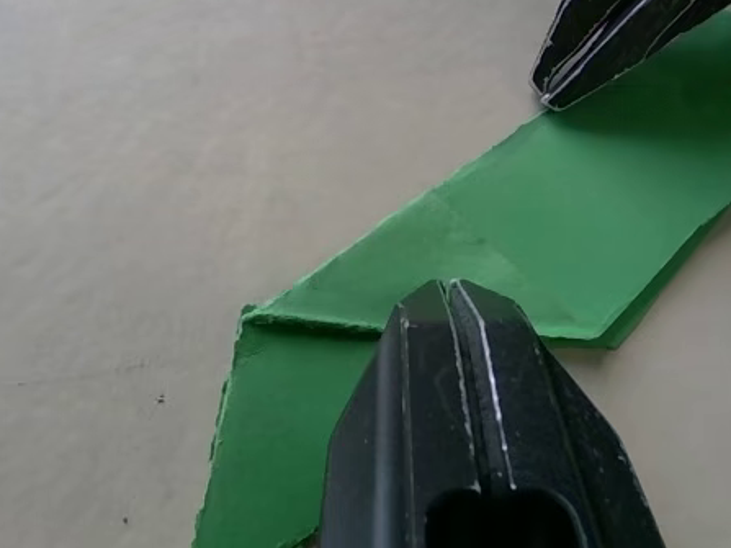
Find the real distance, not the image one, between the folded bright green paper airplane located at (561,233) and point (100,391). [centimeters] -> 7.8 centimeters
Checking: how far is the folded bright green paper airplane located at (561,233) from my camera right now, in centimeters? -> 11.0 centimeters
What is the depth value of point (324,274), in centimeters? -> 10.4 centimeters
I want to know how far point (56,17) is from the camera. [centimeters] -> 13.1 centimeters
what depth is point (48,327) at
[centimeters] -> 10.2 centimeters
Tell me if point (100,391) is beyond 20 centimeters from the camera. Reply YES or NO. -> NO
